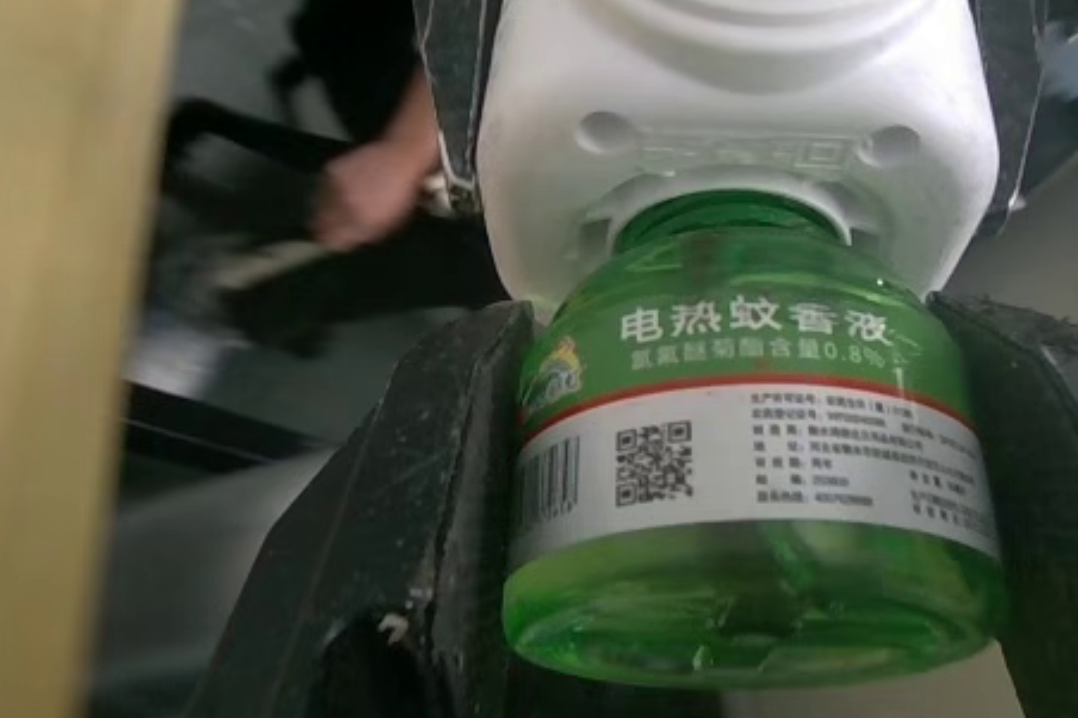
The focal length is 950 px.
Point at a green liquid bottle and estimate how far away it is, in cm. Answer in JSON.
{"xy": [747, 459], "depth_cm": 6.6}
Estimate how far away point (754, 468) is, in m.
0.066
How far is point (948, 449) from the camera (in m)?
0.069
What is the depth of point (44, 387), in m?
0.328
